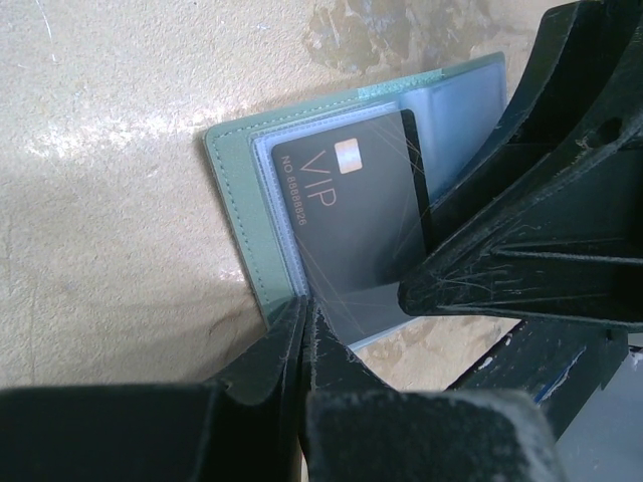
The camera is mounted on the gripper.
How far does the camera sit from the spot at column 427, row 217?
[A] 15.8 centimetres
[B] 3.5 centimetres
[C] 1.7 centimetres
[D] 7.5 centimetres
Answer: [A]
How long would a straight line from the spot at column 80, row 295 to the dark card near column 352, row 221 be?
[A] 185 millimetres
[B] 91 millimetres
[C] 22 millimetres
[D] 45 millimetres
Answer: [B]
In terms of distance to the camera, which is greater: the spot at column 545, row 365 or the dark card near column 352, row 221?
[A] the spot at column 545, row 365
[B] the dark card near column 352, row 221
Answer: [A]
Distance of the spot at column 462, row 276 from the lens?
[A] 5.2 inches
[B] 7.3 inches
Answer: [A]
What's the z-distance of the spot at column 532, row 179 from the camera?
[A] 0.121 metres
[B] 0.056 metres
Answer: [A]
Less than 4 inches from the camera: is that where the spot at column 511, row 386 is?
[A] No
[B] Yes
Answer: [A]
